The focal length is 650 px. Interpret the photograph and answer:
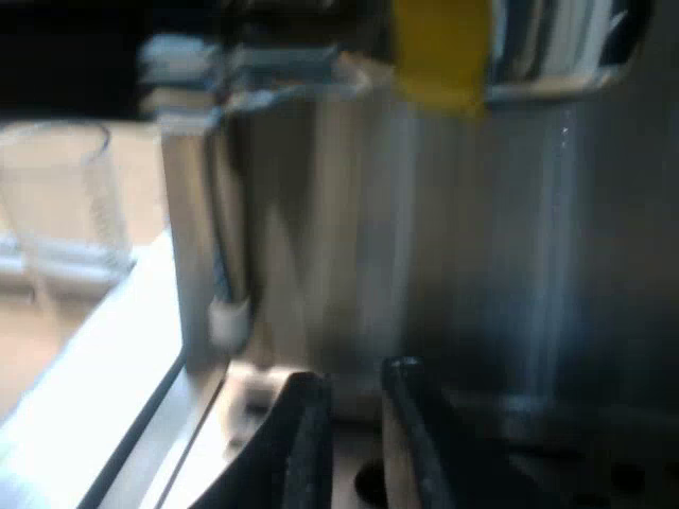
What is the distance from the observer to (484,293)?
0.21 m

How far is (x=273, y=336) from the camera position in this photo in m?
0.23

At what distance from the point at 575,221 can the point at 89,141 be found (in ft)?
0.75

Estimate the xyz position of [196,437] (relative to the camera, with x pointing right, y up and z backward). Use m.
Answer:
(-0.052, -0.058, -0.222)

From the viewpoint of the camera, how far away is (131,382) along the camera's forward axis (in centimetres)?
25.2

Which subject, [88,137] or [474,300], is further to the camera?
[88,137]

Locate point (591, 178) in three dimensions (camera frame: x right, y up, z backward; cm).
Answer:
(6.7, 2.4, -18.0)

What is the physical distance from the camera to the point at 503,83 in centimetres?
10.5

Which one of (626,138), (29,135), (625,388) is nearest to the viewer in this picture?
(626,138)

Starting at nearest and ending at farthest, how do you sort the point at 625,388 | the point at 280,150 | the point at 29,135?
1. the point at 280,150
2. the point at 625,388
3. the point at 29,135

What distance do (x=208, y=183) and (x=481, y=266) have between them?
0.09m

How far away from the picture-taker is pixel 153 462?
0.711 ft

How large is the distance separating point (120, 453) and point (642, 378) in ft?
0.58

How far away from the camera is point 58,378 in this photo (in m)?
0.26

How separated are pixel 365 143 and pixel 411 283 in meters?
0.05

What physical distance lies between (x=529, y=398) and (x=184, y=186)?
0.451 ft

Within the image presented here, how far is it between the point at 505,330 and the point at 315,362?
0.228 ft

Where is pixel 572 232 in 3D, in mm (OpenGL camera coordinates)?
(65, 10, -190)

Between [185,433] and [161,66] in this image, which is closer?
[161,66]

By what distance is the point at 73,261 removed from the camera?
293 millimetres

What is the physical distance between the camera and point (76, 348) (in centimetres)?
27.1

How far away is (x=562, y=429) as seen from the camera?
0.711 feet

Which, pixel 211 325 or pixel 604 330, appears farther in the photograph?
pixel 211 325
